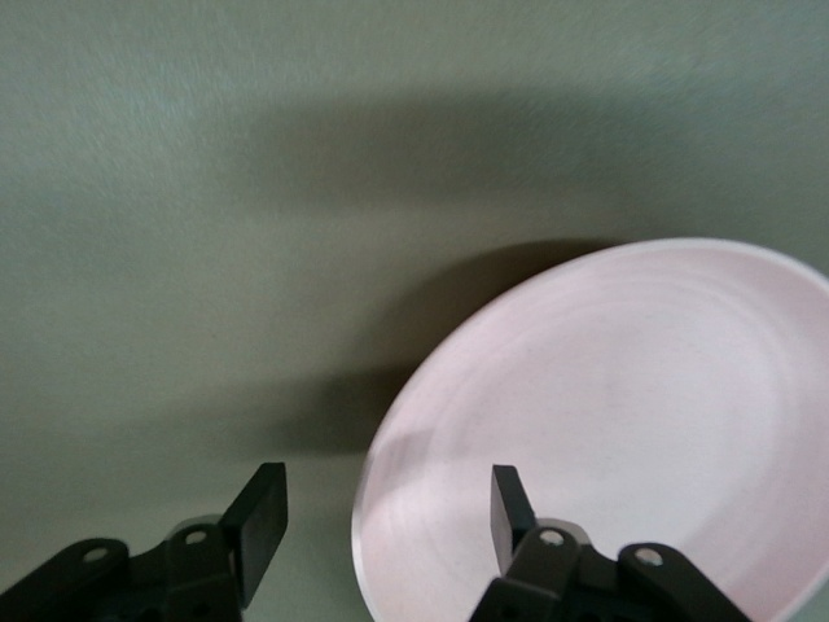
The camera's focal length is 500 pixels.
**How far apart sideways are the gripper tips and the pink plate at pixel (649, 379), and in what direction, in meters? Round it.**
0.10 right

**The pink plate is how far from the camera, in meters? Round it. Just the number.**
0.20

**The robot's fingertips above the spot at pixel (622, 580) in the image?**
yes

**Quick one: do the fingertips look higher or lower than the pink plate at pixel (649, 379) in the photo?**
lower

